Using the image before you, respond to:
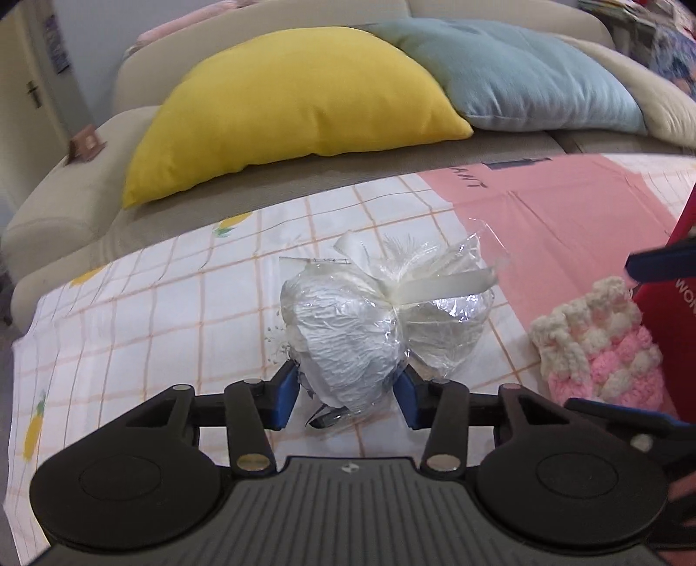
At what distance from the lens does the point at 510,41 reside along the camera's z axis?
0.37 metres

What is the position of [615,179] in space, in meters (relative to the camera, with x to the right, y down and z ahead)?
(0.325, -0.138, 0.279)

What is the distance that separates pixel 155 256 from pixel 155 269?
0.03 meters

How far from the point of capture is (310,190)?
0.34 m

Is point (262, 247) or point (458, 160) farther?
point (458, 160)

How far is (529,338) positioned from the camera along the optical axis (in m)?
0.19

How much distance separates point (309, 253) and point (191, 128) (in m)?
0.23

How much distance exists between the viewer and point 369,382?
135 mm

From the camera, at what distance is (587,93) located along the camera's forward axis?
0.994ft

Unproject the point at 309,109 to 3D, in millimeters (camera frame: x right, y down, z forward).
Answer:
(-43, -194, 305)

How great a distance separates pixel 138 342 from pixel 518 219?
34.4 centimetres

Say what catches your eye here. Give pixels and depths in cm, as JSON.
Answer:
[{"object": "tablecloth", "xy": [144, 318], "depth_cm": 24.1}]

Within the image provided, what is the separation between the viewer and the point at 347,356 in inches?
5.18

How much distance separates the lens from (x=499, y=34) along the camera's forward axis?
38.5cm

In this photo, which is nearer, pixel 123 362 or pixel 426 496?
pixel 426 496

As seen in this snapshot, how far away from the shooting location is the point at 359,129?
1.037 ft

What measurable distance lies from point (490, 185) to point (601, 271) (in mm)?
140

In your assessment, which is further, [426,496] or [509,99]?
[509,99]
